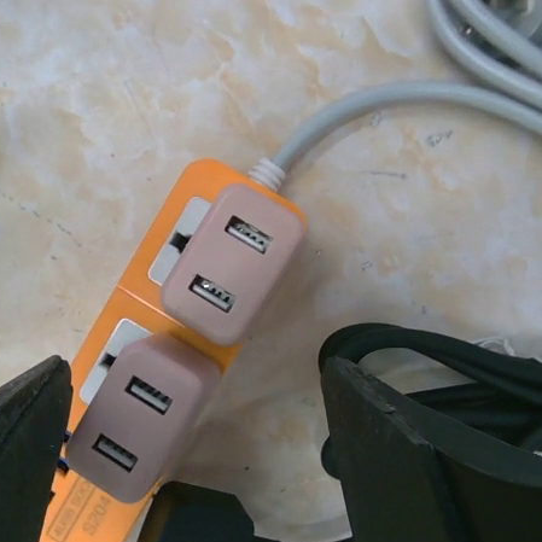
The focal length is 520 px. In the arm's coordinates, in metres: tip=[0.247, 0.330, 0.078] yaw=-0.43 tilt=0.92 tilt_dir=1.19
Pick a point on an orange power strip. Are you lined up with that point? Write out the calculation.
Orange power strip: at (87, 525)
Where the gripper would land if it went straight down: (200, 365)
Offset right in the image ≈ -0.044 m
Offset up in the image ≈ -0.061 m
Image right, in the arm's axes = (cos(yaw), sin(yaw)) = (cos(-0.43), sin(-0.43)) = (0.909, -0.417)
Image up, in the arm's axes = (-sin(yaw), cos(yaw)) = (0.417, 0.909)
Move = offset right × image right + offset up × image up = -0.044 × (0.909, -0.417) + (-0.061) × (0.417, 0.909) = (-0.065, -0.037) m
New position = tip + move = (0.247, 0.330) + (-0.065, -0.037) = (0.182, 0.293) m
Length of the move = √((-0.065)² + (-0.037)²) = 0.075 m
Lined up (within 0.02 m)? 0.075 ≥ 0.02, so no
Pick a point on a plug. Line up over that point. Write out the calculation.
Plug: at (226, 274)
Where the gripper would land if it went straight down: (200, 365)
Offset right in the image ≈ 0.008 m
Offset up in the image ≈ 0.024 m
Image right, in the arm's axes = (cos(yaw), sin(yaw)) = (cos(-0.43), sin(-0.43)) = (0.909, -0.417)
Image up, in the arm's axes = (-sin(yaw), cos(yaw)) = (0.417, 0.909)
Move = offset right × image right + offset up × image up = 0.008 × (0.909, -0.417) + 0.024 × (0.417, 0.909) = (0.017, 0.018) m
New position = tip + move = (0.247, 0.330) + (0.017, 0.018) = (0.264, 0.348) m
Length of the move = √(0.017² + 0.018²) = 0.025 m
Lined up before the move (within 0.02 m)? 0.025 ≥ 0.02, so no
